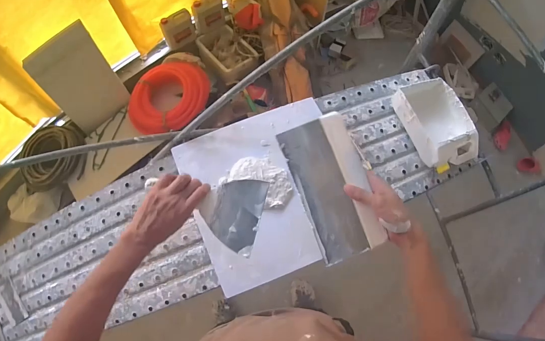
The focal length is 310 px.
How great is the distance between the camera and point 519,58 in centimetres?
141.1

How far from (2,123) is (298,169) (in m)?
1.715

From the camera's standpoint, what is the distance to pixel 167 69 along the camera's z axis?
1.496 m

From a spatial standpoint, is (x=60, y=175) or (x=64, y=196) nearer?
(x=60, y=175)

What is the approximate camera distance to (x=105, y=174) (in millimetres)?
1515

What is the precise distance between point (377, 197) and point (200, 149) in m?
0.502

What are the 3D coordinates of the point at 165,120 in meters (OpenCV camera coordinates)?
(-0.515, -0.257, 1.443)

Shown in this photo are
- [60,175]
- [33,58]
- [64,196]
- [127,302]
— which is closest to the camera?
[127,302]

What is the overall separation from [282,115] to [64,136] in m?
1.324

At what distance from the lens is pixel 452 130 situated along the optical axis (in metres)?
0.850

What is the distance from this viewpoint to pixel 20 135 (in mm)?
1390

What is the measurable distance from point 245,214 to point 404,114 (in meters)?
0.582

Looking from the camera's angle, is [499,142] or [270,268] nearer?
[270,268]

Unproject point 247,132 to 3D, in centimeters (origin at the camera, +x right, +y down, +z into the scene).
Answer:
(-6.5, -10.4, 83.2)

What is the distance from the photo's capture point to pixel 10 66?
1.039m

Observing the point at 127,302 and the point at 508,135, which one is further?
the point at 508,135

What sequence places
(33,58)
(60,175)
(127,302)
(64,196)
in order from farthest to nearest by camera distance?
(64,196)
(60,175)
(33,58)
(127,302)

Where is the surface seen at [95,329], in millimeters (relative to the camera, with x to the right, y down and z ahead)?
(-280, 241, 381)

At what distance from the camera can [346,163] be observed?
0.537 metres

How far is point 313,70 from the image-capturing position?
168.7cm

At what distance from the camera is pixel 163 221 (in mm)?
490

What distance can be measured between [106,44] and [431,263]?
165.6 centimetres

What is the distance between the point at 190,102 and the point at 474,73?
196.8cm
